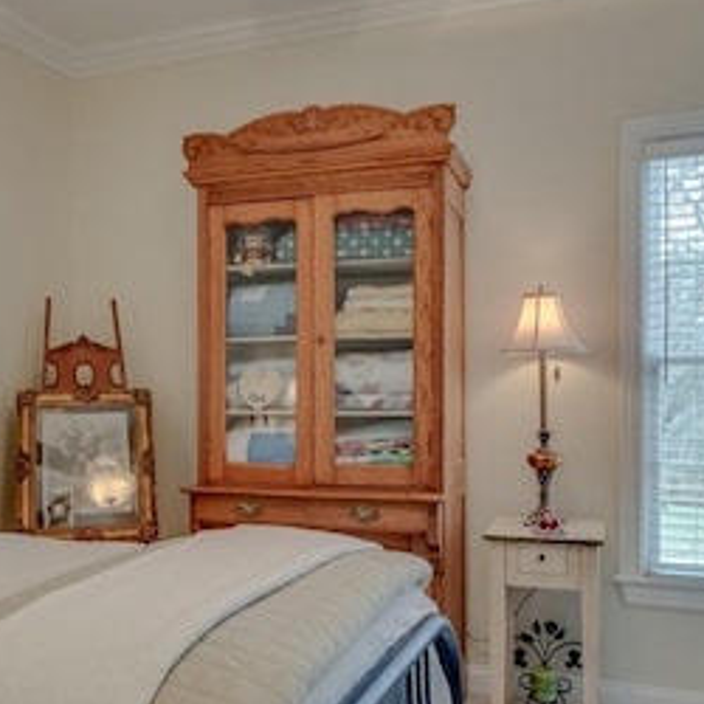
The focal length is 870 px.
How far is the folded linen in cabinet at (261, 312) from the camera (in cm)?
344.5
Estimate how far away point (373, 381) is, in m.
3.301
